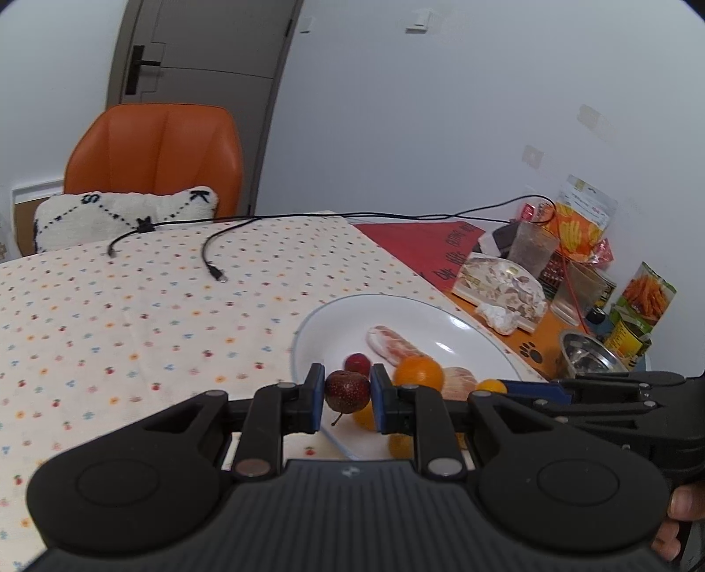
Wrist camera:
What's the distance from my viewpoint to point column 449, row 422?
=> 3.1 inches
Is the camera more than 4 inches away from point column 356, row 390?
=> yes
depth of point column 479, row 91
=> 30.3 inches
